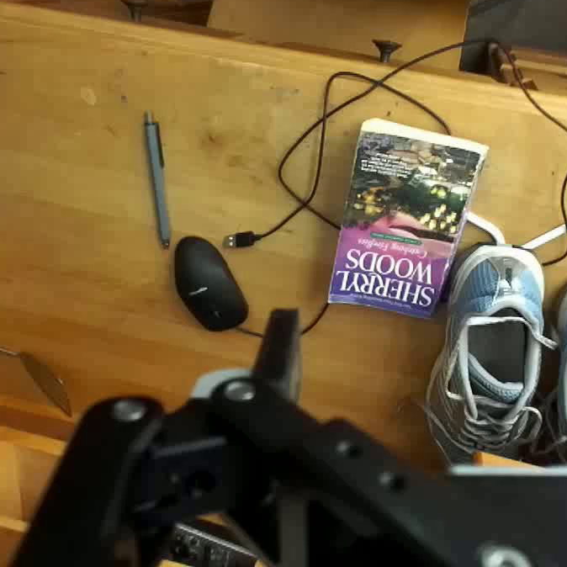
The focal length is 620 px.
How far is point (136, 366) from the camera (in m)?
0.721
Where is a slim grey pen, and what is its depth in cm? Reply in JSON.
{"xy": [151, 124], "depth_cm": 58.9}
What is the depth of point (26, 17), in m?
0.577
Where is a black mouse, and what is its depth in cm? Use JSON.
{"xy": [206, 286], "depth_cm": 62.3}
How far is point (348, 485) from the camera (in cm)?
8.4
